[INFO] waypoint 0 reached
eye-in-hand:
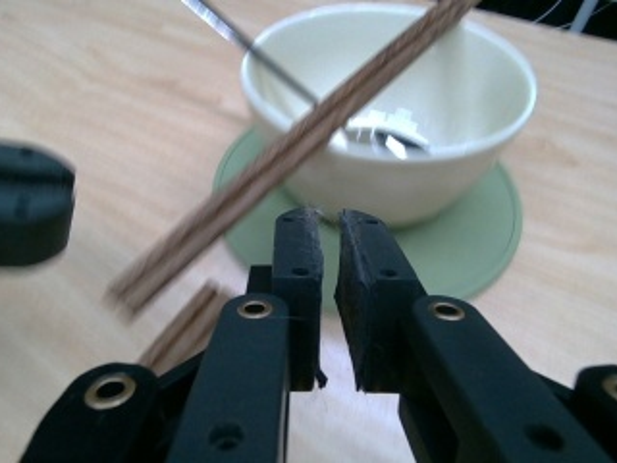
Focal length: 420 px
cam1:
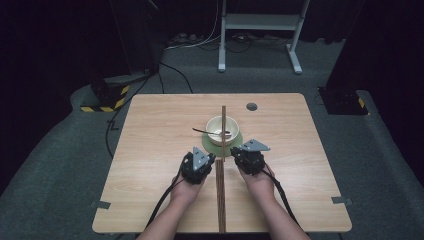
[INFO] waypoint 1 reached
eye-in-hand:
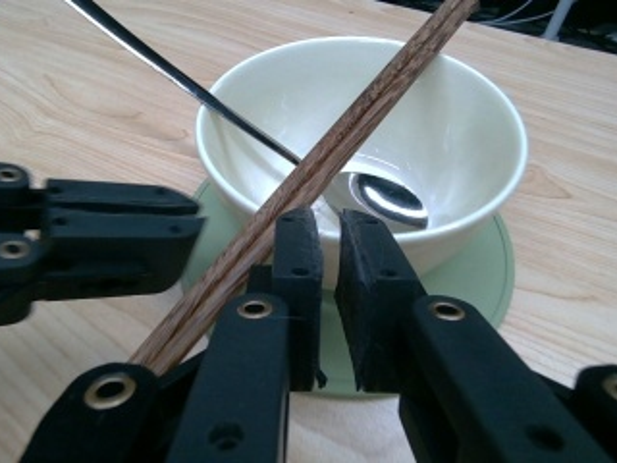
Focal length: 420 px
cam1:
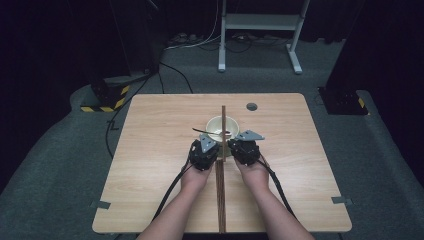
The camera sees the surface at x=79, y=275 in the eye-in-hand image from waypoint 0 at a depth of 19.0 centimetres.
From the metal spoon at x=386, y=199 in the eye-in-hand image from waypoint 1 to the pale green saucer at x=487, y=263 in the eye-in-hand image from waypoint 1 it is 5.6 centimetres.
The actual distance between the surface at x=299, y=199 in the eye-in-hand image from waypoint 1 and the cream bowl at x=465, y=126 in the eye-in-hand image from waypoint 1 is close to 11.0 centimetres.
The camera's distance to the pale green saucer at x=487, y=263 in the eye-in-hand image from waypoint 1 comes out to 19.7 centimetres.
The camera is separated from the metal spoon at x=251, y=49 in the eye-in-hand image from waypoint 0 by 18.3 centimetres.
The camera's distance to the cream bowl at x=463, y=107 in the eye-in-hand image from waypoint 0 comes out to 21.2 centimetres.
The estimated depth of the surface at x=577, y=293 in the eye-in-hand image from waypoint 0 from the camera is 19.0 centimetres.
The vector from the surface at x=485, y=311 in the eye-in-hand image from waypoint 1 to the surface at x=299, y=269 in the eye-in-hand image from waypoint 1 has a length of 13.2 centimetres.
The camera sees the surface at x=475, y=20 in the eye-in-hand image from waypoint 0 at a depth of 36.7 centimetres.
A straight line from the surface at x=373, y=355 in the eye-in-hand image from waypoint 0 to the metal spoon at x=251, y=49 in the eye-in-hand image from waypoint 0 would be 15.1 centimetres long.
